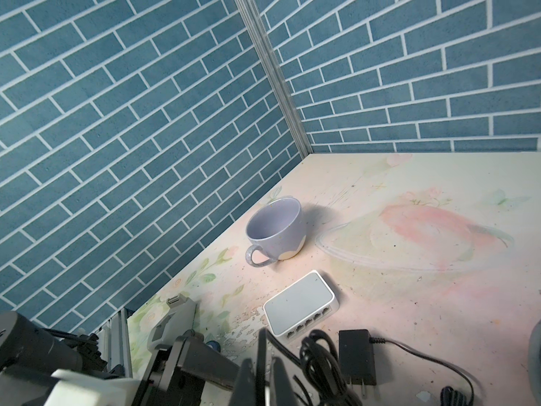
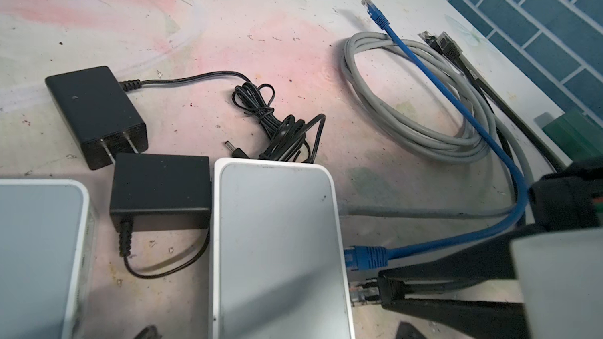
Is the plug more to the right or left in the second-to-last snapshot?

right

